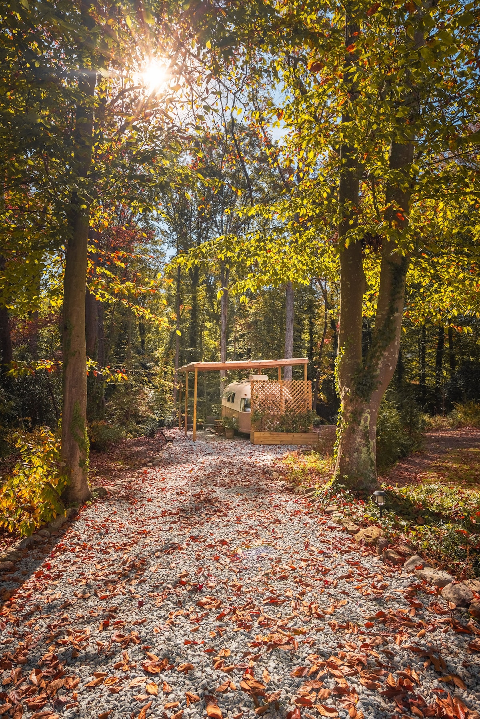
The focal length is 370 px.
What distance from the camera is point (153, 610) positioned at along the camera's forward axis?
292 cm

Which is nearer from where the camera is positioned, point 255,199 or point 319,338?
point 255,199

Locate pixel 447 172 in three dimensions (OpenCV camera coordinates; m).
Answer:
(2.22, -2.01, 4.00)

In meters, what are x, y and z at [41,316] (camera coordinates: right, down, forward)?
(-7.81, -1.70, 14.60)

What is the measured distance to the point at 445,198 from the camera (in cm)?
457

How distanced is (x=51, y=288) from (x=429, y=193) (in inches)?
232

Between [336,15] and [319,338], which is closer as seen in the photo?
[336,15]

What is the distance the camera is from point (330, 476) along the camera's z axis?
20.5 feet

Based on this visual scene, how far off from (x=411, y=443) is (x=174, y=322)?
1745 cm

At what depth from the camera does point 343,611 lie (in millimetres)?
2814

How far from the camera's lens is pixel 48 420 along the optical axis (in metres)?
9.87

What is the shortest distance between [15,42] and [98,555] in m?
5.24

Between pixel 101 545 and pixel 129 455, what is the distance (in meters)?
5.66

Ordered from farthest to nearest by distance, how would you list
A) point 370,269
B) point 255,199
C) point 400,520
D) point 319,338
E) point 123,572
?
point 319,338 > point 370,269 > point 255,199 > point 400,520 > point 123,572

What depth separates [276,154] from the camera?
5816 millimetres

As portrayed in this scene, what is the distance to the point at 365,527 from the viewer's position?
4309 millimetres

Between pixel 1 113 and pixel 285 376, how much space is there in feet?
46.4

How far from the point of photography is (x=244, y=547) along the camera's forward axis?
13.1 ft

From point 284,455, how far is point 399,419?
2994 millimetres

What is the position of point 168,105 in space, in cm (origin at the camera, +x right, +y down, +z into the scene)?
(-89, -316, 462)

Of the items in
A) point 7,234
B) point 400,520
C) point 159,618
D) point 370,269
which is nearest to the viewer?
point 159,618

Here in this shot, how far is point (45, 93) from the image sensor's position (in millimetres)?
4238

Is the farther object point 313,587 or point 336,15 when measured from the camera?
point 336,15
